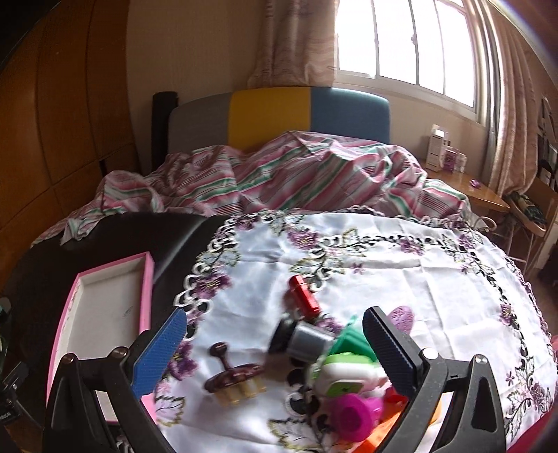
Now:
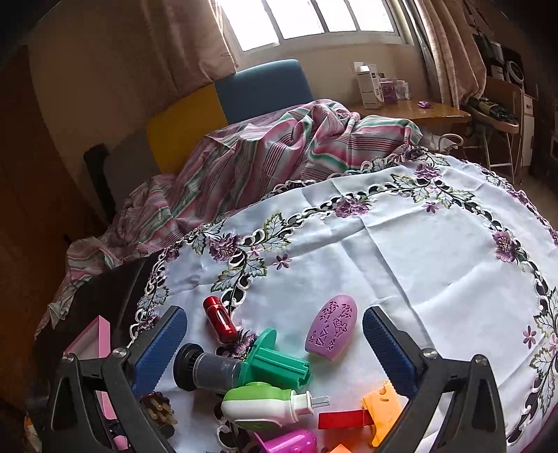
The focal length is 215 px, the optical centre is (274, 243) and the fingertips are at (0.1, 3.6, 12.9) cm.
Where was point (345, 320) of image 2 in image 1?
[409, 323]
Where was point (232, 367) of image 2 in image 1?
[328, 338]
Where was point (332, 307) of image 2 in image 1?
[401, 311]
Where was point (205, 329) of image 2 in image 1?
[283, 302]
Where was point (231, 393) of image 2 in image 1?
[334, 357]
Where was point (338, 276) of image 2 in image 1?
[398, 293]
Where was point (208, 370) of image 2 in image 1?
[306, 336]
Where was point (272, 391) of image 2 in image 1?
[366, 360]
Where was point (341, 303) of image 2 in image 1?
[406, 311]
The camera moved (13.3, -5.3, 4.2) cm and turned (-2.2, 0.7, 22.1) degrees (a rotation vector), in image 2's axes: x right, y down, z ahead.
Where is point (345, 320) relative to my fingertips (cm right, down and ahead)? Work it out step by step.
Same point in image 1: (409, 323)
Lens distortion: too large to triangulate
Depth ≈ 19.5 cm
Right of the camera ≈ 7.0 cm
Down from the camera ≈ 7.6 cm
From the fingertips = (right, down, depth) − fingertips = (7.0, 7.6, 19.5) − (0.1, 3.6, 12.9) = (6.9, 4.0, 6.6) cm
If I closed now, would that point be between the fingertips? no
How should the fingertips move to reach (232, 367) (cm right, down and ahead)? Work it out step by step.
Same point in image 1: (328, 338)
Lens distortion: too large to triangulate
Depth ≈ 17.8 cm
Right of the camera ≈ -4.0 cm
Down from the camera ≈ 11.9 cm
From the fingertips = (right, down, depth) − fingertips = (-4.0, 11.9, 17.8) − (0.1, 3.6, 12.9) = (-4.1, 8.3, 4.9) cm
If I closed now, would that point be between the fingertips? no
